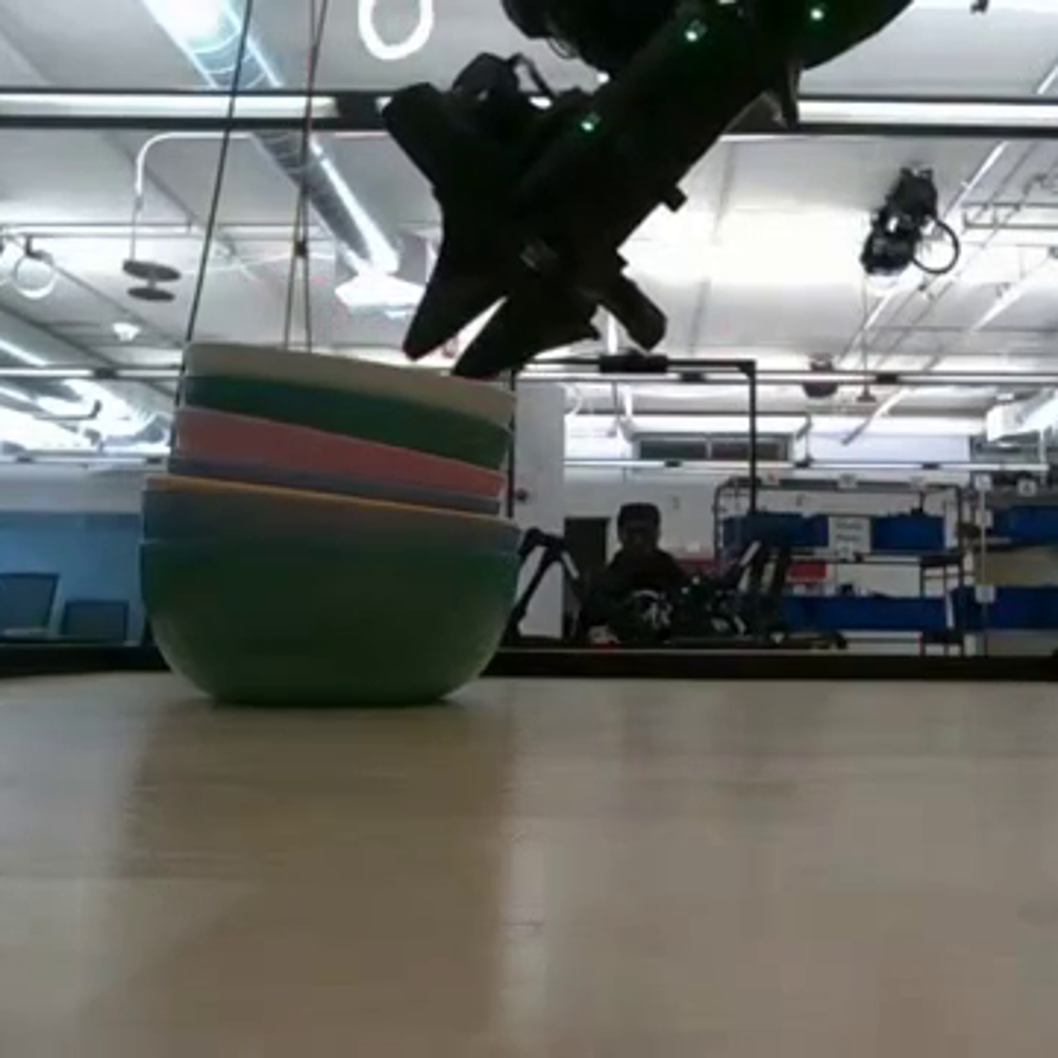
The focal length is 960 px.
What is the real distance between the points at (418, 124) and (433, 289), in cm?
8.5
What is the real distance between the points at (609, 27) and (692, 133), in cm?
6.5
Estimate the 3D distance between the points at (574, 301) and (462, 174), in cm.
11.7
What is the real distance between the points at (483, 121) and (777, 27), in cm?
14.3
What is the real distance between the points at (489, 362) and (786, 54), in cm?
19.9
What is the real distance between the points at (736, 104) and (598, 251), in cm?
9.0
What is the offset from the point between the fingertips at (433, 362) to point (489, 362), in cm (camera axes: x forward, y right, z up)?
0.4, 2.8, 0.1
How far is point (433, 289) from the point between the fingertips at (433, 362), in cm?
4.1
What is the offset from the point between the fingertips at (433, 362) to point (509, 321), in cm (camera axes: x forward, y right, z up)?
0.8, 3.7, 2.2
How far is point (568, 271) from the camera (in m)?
0.485
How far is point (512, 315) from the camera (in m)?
0.492
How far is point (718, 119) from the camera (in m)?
0.437
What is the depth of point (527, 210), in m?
0.441
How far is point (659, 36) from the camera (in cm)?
42.5
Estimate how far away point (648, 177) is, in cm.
43.7
